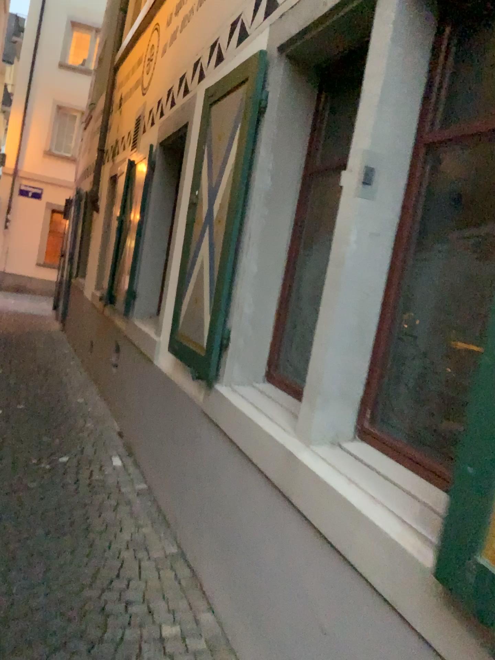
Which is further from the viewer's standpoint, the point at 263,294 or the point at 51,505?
the point at 51,505

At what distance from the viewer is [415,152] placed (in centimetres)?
175

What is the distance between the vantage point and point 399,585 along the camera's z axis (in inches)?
49.0

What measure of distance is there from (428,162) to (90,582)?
2112mm

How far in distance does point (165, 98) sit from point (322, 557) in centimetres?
413

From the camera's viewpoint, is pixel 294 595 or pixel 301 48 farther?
pixel 301 48

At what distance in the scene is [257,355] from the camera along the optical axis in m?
2.56

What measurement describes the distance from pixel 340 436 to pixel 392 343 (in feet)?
1.16

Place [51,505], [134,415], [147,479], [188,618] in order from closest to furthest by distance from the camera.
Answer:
[188,618], [51,505], [147,479], [134,415]

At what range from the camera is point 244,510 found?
2109 millimetres

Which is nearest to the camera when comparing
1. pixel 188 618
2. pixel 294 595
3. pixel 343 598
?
pixel 343 598

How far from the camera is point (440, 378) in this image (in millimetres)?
1627

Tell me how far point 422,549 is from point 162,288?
346 centimetres

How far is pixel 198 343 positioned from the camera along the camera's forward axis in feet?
9.36

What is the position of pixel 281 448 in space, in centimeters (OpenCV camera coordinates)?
(12, 43, 188)

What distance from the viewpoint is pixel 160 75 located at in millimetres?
4992

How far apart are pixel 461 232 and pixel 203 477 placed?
1614 mm

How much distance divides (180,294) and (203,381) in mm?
654

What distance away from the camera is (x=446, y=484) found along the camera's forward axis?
4.67 ft

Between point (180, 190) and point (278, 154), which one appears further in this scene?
point (180, 190)

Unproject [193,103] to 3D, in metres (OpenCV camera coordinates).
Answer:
(-0.34, -1.42, 3.56)

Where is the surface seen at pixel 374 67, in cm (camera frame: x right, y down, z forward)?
(39, -79, 170)

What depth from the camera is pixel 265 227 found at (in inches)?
98.3
